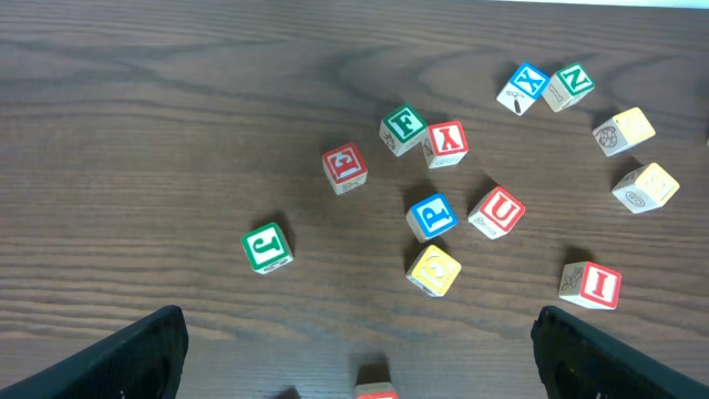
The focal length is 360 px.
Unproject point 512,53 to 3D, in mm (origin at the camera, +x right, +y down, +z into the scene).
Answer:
(164, -154, 377)

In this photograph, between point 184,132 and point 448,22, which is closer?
point 184,132

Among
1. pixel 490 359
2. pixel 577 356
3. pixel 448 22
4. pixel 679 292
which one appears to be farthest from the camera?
pixel 448 22

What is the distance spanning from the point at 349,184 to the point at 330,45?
6.28 inches

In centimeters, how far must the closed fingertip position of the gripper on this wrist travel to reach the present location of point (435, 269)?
20.0

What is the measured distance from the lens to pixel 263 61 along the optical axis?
363 millimetres

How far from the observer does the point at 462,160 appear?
0.343m

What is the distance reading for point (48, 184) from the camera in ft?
1.052

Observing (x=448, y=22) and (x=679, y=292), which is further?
(x=448, y=22)

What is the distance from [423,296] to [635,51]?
1.158 feet

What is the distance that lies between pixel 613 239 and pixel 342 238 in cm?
24.8

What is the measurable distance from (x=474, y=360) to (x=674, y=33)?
0.416 meters

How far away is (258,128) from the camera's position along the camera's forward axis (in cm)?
34.3

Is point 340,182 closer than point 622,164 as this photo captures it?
Yes

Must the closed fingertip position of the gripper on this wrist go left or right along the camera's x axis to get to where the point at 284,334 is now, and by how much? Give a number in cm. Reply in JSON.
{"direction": "left", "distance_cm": 5.9}

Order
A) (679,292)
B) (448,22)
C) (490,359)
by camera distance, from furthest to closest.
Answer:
1. (448,22)
2. (679,292)
3. (490,359)

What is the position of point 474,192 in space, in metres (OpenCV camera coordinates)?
(0.109, -0.007, 0.334)

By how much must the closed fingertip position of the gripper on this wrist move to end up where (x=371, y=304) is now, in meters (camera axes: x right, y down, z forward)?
(0.013, 0.054, 0.209)

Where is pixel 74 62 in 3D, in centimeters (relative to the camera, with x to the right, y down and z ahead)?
(-28.2, -13.7, 35.5)

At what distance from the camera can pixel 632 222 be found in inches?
13.08

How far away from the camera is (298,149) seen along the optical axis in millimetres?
339

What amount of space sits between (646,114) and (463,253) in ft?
0.809

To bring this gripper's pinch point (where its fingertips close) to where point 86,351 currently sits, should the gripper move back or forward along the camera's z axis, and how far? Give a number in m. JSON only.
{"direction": "back", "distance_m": 0.025}

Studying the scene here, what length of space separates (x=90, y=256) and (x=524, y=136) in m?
0.411

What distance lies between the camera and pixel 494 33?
0.383 m

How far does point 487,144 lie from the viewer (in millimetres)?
348

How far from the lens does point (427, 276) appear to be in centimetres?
28.2
